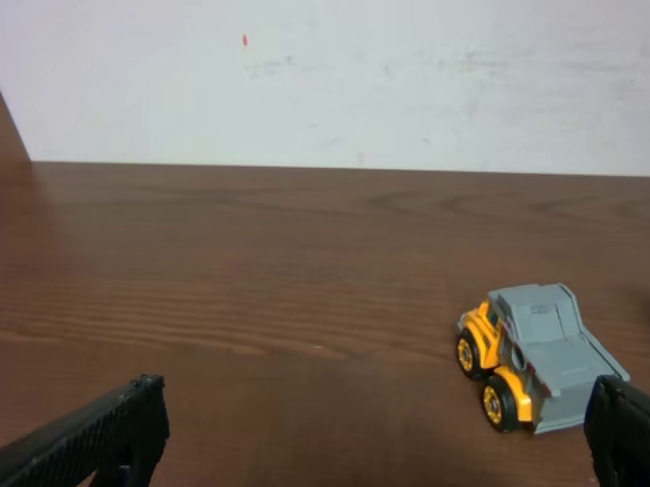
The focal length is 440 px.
How far is the truck from me, looking through this camera? Answer in a sentence.
The photo places the truck at a depth of 243 mm.

Would a 36 mm slot accommodate the truck widthwise?
no

